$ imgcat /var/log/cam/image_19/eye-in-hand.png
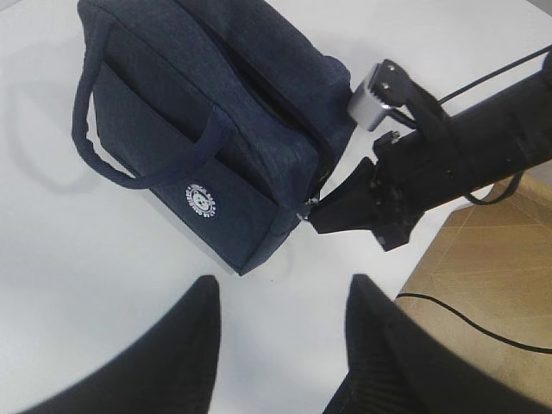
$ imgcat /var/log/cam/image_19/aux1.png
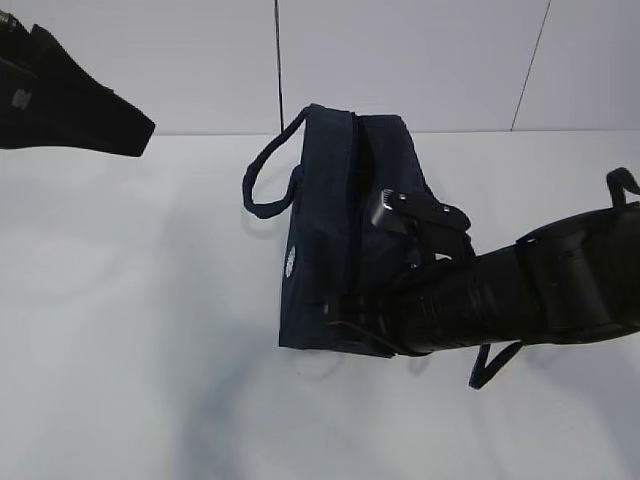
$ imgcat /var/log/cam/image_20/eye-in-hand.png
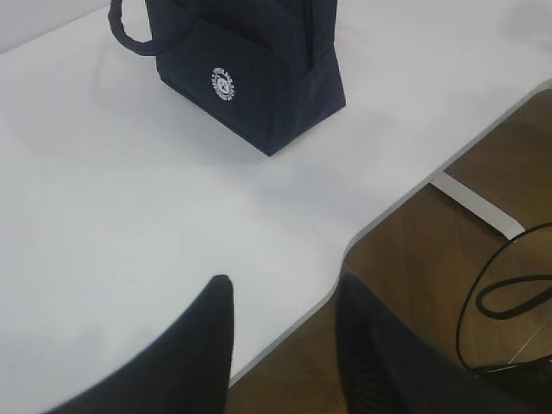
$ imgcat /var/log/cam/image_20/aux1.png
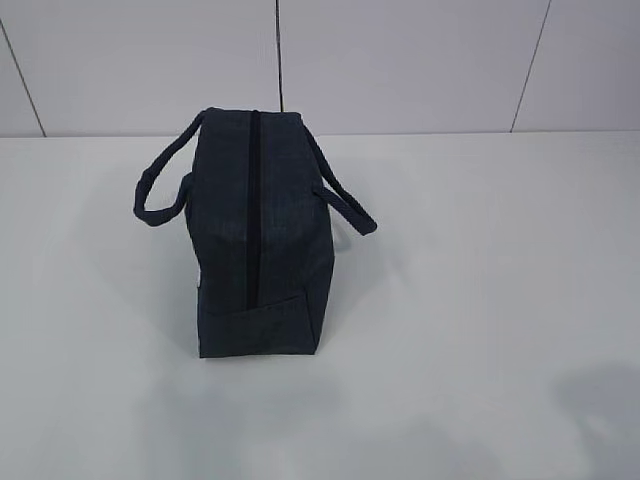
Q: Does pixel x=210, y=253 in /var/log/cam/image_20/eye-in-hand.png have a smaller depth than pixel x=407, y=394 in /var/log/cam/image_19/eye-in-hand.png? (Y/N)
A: N.
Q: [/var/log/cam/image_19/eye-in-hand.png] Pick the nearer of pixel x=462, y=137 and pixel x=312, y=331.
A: Pixel x=462, y=137.
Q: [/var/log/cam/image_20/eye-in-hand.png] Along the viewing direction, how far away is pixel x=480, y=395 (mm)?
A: 67 millimeters.
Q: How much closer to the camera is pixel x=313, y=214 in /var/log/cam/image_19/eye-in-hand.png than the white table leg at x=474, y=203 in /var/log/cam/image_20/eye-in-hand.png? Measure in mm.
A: 855 millimeters.
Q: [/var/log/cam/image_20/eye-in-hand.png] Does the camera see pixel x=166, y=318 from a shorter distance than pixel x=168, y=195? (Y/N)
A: Y.
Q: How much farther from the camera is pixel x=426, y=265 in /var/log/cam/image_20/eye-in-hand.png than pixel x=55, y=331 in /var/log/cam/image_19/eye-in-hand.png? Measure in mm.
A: 725 millimeters.
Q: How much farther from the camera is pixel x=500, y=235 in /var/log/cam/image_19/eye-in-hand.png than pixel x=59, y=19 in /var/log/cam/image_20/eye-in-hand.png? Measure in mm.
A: 639 millimeters.
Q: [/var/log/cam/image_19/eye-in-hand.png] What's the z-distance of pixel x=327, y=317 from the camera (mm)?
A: 418 millimeters.
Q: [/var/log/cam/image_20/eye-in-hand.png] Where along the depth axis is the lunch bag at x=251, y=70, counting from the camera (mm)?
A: 398 millimeters.
